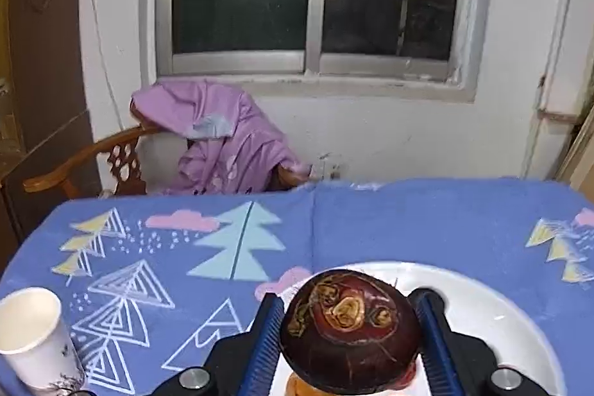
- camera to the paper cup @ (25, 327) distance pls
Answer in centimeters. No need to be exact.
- 21cm.
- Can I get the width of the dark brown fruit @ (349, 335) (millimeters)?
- 37mm.
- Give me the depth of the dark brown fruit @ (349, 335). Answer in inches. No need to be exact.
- 4in.
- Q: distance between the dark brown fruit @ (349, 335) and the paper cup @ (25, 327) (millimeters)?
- 274mm.
